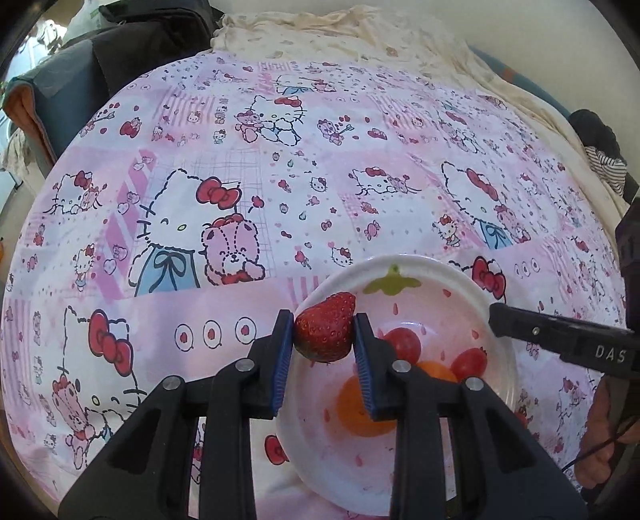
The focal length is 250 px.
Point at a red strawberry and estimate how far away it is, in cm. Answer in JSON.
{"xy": [323, 338], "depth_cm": 10.8}
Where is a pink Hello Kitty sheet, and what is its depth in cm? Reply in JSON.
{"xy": [225, 183], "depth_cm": 20.9}
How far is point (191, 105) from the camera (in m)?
0.257
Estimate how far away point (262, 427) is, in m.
0.123
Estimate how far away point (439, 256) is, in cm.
20.3
